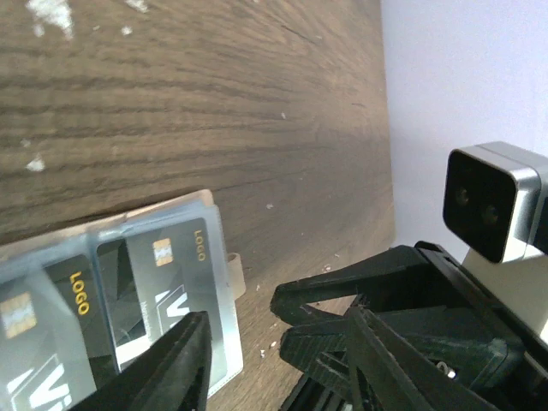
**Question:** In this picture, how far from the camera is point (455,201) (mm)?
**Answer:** I'd say 156 millimeters.

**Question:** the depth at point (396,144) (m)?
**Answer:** Somewhere near 0.695 meters.

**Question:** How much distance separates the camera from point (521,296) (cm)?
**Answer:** 14.6 centimeters, roughly.

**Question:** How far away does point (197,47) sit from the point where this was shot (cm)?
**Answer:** Close to 18.9 centimeters.

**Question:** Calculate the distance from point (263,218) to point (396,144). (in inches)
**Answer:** Straight line: 21.1 inches.

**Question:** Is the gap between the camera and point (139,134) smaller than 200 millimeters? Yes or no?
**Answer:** Yes.

